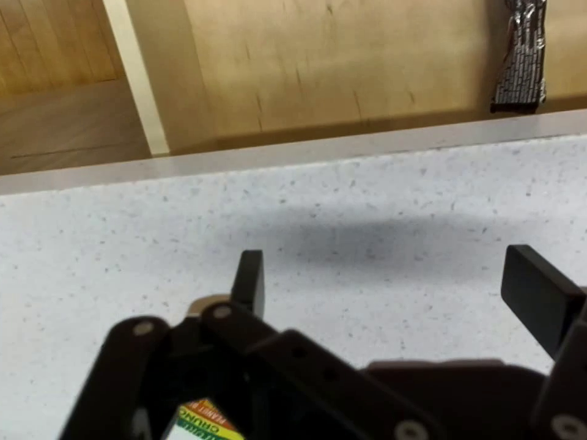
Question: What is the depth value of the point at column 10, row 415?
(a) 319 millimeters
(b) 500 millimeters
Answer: (a) 319 millimeters

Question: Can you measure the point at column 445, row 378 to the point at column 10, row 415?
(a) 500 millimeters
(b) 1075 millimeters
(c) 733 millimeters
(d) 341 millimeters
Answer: (d) 341 millimeters

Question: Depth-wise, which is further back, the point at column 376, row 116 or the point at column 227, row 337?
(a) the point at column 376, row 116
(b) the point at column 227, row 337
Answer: (a) the point at column 376, row 116

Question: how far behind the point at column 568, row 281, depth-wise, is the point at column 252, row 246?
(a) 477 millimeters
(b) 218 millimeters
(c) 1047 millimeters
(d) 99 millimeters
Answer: (d) 99 millimeters

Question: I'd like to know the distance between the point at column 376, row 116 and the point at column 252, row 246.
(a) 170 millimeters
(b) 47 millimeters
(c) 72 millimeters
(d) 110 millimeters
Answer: (a) 170 millimeters

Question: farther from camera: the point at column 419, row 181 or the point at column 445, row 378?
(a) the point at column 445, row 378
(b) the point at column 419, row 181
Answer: (b) the point at column 419, row 181

